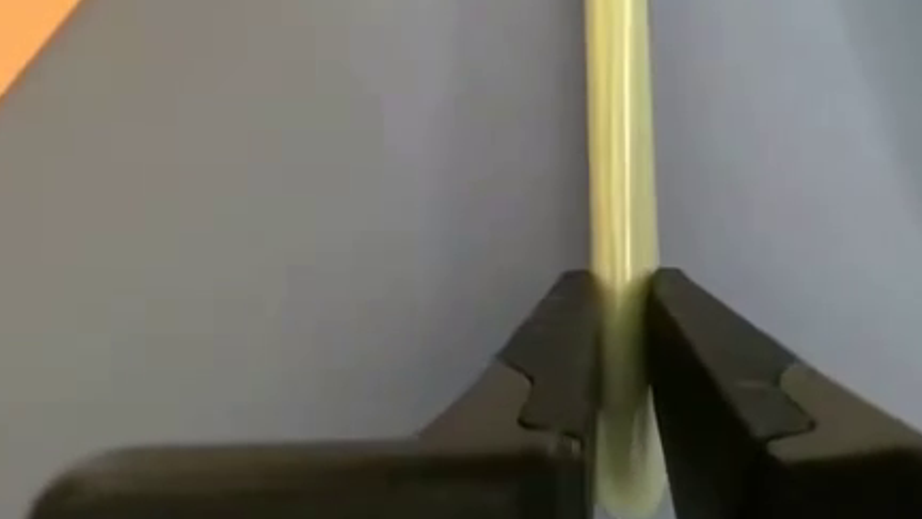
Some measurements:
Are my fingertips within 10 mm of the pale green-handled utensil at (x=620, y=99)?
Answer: Nope
